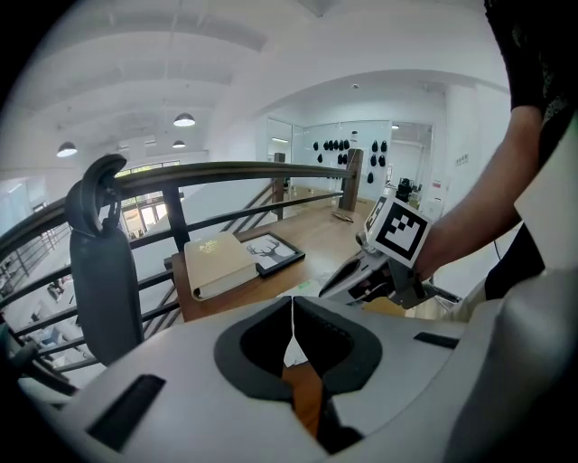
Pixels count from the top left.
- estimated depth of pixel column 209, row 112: 3.53 m
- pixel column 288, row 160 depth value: 3.86 m
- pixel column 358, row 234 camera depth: 0.21 m
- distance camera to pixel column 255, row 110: 2.22 m
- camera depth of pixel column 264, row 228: 0.60 m
